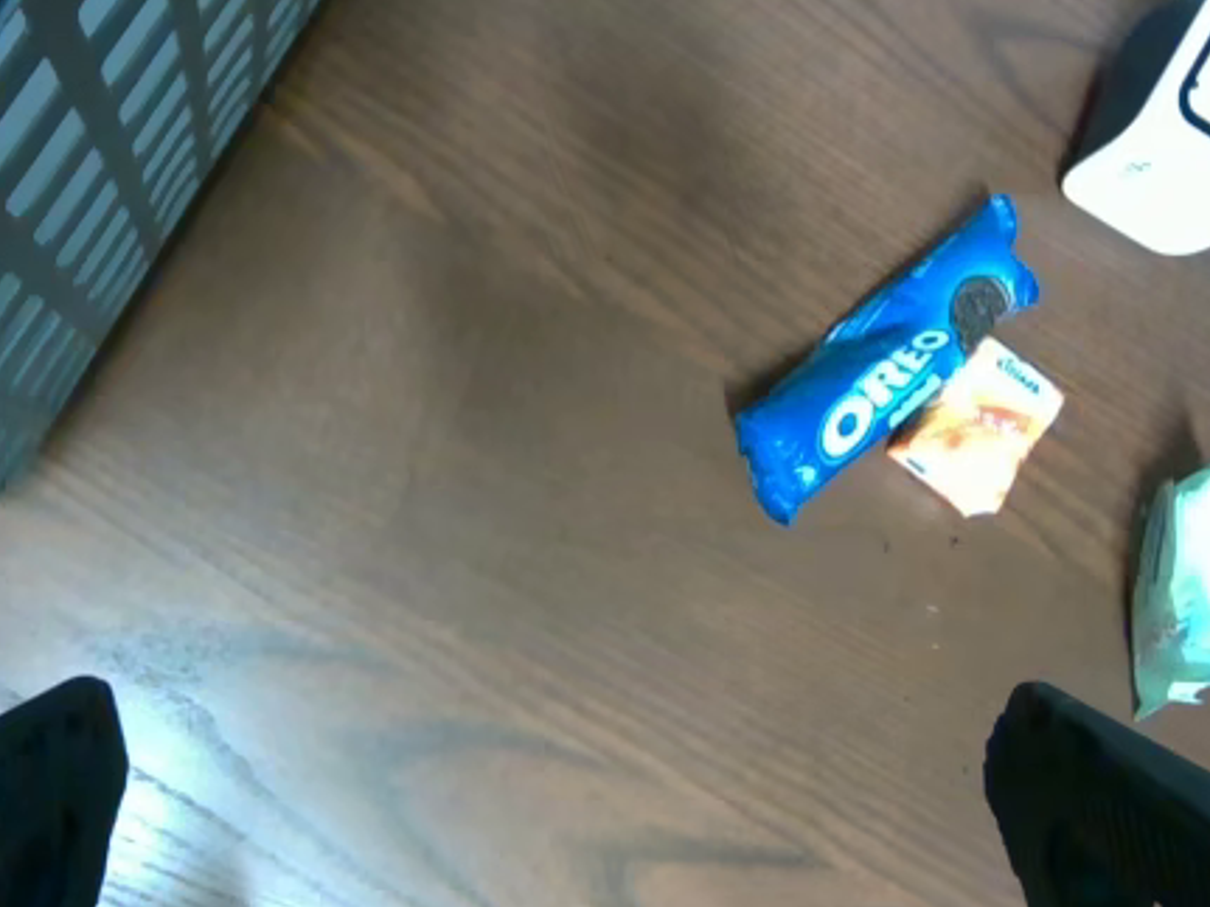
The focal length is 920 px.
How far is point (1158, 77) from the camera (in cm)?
43.4
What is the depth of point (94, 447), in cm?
36.3
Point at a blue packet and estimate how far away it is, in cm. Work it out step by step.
Position in the image: (891, 352)
Edge pixels: (850, 313), (929, 401)
Size in the image = √((929 − 850)² + (401 − 313)²) = 118 px
True size ≈ 5.6 cm
Distance from the camera = focal length × true size ÷ size in the image = 920 × 5.6 ÷ 118 = 43.7 cm
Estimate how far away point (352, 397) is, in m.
0.389
